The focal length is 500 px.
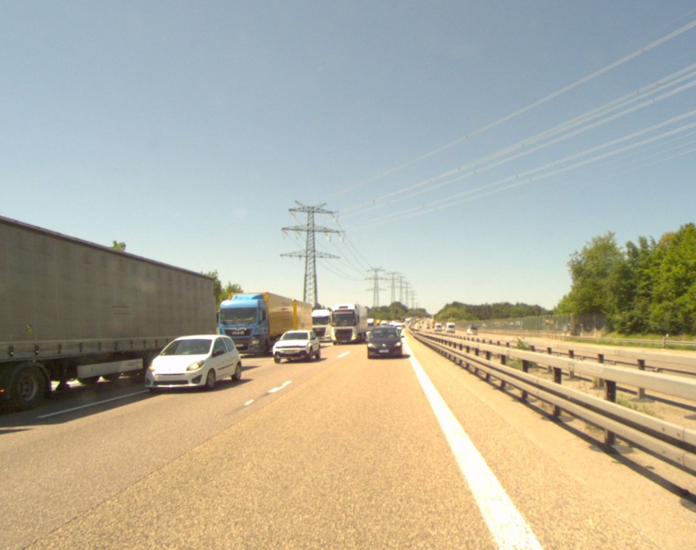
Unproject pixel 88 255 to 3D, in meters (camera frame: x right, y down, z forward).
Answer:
(-6.47, -0.40, 13.48)

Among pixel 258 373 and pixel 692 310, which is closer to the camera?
pixel 258 373

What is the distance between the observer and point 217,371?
13.8 metres

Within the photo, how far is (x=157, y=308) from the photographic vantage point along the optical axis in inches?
668

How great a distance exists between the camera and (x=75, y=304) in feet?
41.8

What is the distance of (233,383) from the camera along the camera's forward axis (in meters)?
15.5

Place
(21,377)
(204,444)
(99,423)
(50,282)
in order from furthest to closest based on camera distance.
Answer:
(50,282) → (21,377) → (99,423) → (204,444)

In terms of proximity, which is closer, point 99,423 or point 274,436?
point 274,436

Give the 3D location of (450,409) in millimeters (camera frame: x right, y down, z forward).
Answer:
(2081, 2684, 9490)

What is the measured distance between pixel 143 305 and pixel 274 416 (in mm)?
8187

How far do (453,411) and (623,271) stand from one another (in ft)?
177

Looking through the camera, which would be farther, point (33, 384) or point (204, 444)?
point (33, 384)

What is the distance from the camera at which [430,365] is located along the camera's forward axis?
809 inches

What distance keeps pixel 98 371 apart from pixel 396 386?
792 centimetres

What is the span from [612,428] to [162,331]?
15170 millimetres

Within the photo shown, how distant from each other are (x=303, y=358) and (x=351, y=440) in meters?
16.1

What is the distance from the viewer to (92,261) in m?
13.7

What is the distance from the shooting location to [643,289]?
53.0 meters

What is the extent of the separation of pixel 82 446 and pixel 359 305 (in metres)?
43.1

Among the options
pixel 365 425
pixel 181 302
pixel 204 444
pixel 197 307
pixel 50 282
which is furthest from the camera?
pixel 197 307

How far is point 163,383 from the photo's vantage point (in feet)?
42.0

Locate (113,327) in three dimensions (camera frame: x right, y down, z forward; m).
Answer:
(-6.33, 1.54, 14.25)

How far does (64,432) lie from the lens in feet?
29.3
